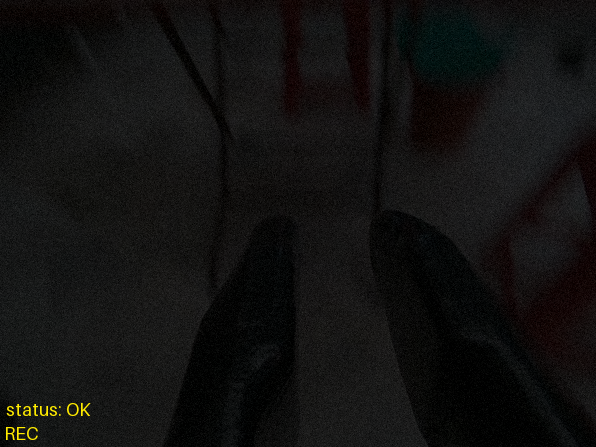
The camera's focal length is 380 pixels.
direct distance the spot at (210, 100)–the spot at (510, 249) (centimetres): 73.8
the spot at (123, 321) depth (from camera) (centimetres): 92.3
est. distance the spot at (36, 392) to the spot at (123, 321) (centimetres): 22.4
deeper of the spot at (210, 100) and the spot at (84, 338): spot at (84, 338)
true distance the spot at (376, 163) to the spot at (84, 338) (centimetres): 80.6
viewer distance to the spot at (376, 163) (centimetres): 85.4
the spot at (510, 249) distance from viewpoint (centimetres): 86.7
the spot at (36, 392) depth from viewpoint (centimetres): 85.2
